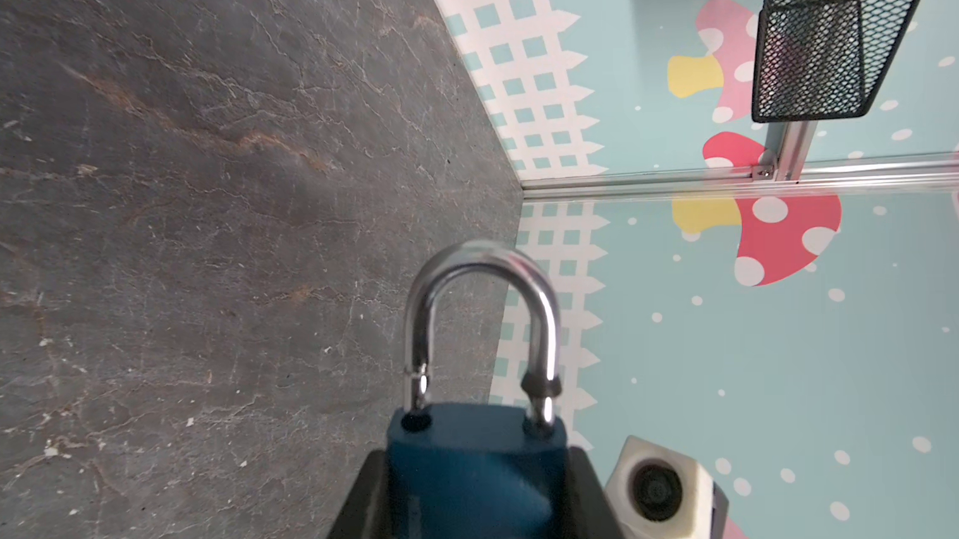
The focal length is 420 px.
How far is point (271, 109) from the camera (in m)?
0.31
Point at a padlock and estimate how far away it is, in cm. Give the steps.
Pixel: (475, 457)
Edges: (394, 416), (560, 422)
Apparent size = √((560 − 394)² + (422 − 416)²) = 166 px
Actual size ≈ 3.6 cm
Distance from the camera = focal length × actual size ÷ apparent size = 420 × 3.6 ÷ 166 = 9.1 cm
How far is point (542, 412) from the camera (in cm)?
8.7
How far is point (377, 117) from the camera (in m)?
0.42
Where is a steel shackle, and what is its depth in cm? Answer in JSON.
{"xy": [467, 257], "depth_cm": 8.6}
